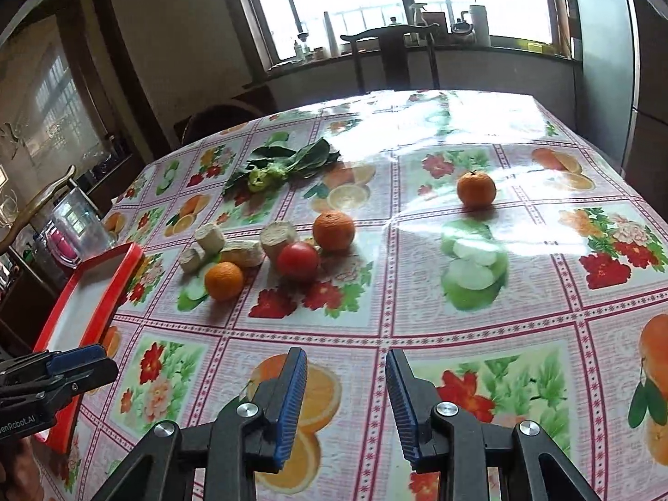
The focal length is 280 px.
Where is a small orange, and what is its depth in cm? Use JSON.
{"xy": [224, 278], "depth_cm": 21.9}
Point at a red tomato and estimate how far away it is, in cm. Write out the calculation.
Pixel: (299, 261)
Edges: (279, 254), (317, 267)
Size in the image = sqrt((317 - 279)^2 + (267 - 254)^2) = 40 px
Physical size: about 3.2 cm
Distance from the camera = focal length * physical size / size in the image = 280 * 3.2 / 40 = 22.4 cm
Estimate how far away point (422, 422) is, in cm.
7.3
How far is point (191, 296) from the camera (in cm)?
25.3
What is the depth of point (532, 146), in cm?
25.5
